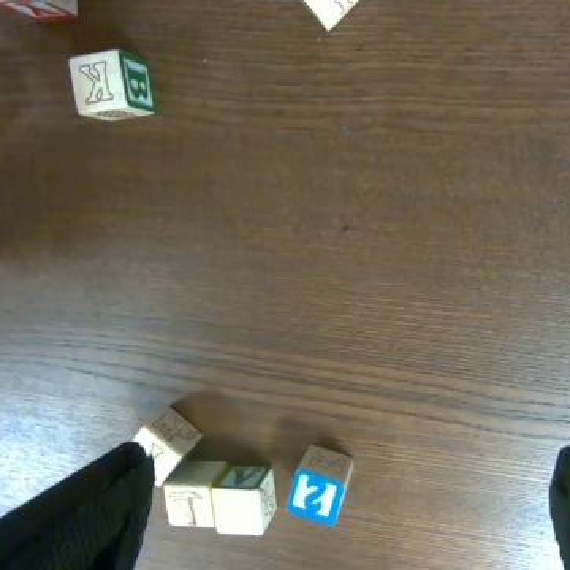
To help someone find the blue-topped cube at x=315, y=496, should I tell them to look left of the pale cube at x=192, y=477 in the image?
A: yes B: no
B

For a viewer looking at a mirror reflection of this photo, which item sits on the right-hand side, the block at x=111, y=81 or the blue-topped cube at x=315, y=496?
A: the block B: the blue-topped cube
A

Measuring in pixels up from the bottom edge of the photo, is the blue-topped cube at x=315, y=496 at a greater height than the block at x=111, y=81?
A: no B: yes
A

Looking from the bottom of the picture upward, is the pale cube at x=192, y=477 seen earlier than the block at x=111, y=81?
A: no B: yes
B

